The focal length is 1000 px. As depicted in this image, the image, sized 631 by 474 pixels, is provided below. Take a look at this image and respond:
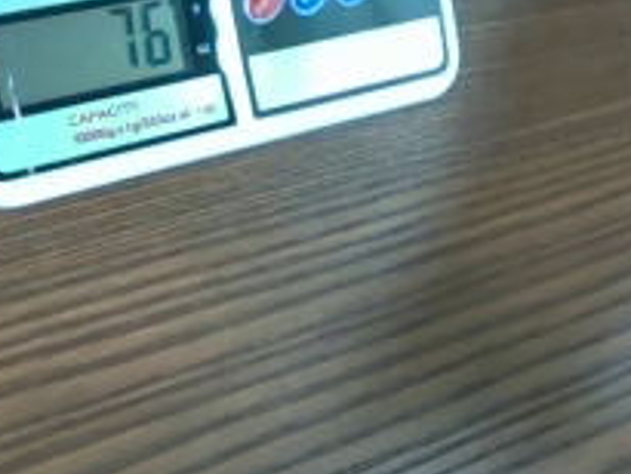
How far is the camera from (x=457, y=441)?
310 mm

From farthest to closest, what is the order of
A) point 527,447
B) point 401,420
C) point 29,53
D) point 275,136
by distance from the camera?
1. point 527,447
2. point 401,420
3. point 275,136
4. point 29,53

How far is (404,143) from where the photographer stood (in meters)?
0.31

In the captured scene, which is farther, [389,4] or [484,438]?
[484,438]

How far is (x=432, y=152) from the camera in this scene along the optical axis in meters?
0.31

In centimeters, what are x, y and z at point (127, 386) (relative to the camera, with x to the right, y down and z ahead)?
(-4.9, 3.9, 25.9)

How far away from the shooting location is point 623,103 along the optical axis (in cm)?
35.1

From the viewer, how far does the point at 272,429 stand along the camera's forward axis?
0.28 metres

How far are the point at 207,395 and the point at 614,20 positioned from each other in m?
0.19

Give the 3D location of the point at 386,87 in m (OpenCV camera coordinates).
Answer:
(0.019, -0.042, 0.286)

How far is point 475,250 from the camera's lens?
0.32m

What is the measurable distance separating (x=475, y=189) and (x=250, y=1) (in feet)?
0.33

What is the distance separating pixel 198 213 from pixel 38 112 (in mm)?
56

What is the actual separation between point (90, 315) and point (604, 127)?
0.19m

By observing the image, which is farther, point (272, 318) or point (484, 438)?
point (484, 438)

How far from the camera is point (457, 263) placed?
0.31 m

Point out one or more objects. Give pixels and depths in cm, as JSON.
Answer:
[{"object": "scale", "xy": [164, 20], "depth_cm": 24.9}]

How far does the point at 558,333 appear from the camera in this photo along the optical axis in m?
0.33
